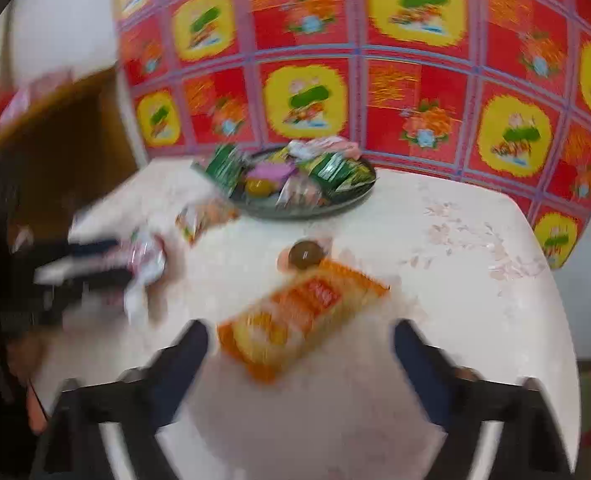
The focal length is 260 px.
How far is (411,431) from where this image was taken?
97 millimetres

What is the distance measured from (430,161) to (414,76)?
0.118m

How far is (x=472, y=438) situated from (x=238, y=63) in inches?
16.43

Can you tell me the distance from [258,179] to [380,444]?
0.811 feet

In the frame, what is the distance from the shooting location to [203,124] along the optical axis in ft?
1.262

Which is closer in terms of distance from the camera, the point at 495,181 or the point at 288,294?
the point at 288,294

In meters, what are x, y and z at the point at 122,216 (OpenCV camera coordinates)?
(-0.237, -0.035, 0.291)

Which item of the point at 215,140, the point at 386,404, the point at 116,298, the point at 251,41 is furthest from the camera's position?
the point at 215,140

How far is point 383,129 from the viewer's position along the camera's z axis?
0.982 feet

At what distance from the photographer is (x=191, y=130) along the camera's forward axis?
0.399m

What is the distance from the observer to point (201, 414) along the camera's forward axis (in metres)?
0.115

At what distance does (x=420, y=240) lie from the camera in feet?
0.667

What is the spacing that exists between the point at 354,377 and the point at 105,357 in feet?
0.596

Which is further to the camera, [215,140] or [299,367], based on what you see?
[215,140]

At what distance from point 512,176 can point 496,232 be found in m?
0.145

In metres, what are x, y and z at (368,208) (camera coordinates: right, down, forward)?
(0.071, -0.031, 0.244)

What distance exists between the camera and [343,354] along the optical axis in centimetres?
13.9

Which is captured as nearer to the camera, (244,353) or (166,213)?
(244,353)

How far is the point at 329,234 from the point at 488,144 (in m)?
0.255

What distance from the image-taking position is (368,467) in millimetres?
86

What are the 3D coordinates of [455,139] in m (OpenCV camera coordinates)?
(0.206, -0.133, 0.266)

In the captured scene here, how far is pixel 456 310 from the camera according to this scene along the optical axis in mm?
147

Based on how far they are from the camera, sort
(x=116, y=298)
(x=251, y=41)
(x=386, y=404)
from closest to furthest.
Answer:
(x=386, y=404)
(x=116, y=298)
(x=251, y=41)
